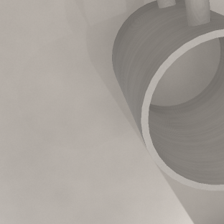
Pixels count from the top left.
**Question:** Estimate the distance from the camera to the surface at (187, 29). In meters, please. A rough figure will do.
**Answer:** 0.19

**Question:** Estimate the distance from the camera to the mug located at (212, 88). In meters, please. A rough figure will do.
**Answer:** 0.29

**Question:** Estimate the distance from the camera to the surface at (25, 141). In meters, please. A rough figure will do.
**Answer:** 0.31

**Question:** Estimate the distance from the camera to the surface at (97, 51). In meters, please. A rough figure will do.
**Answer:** 0.29

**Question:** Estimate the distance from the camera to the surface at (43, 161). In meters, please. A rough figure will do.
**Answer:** 0.31

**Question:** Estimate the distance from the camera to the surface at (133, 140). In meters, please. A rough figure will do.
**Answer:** 0.31

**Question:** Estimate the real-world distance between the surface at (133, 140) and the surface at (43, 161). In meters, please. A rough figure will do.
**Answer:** 0.06

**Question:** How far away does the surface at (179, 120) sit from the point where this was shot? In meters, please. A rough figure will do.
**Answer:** 0.28

